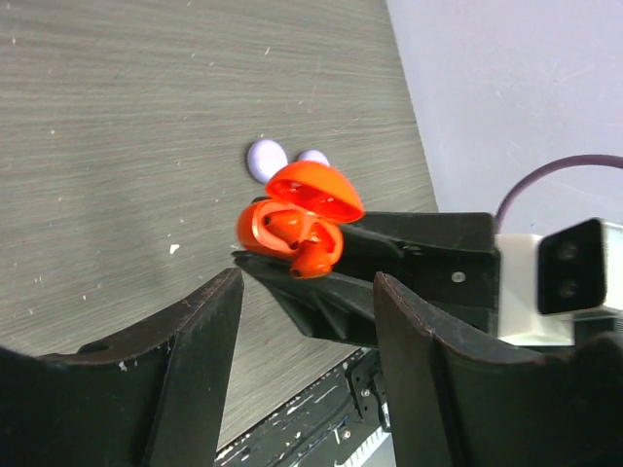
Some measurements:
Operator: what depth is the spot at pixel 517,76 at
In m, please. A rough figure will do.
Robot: It's about 0.61 m away.
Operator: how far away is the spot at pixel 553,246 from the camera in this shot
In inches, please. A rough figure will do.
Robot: Roughly 7 in from the viewpoint.
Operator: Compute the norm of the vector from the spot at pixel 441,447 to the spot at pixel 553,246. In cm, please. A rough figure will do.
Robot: 15 cm
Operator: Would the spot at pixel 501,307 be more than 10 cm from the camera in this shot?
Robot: yes
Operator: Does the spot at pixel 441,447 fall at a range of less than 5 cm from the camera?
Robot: no
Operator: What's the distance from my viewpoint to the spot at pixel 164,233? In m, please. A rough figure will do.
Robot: The spot at pixel 164,233 sits about 0.34 m away.
